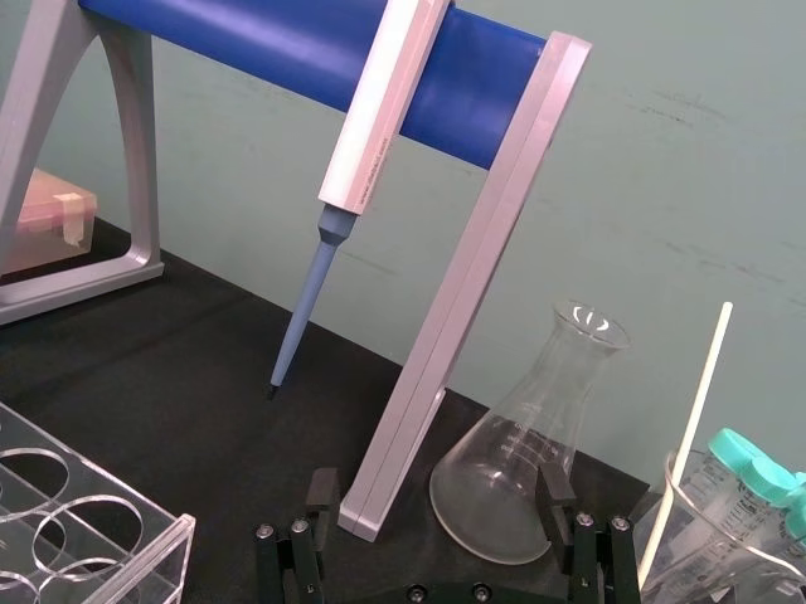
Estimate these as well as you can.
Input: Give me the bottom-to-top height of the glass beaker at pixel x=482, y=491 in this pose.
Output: 14.7 centimeters
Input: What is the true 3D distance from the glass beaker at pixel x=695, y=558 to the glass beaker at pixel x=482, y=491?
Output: 11.0 centimeters
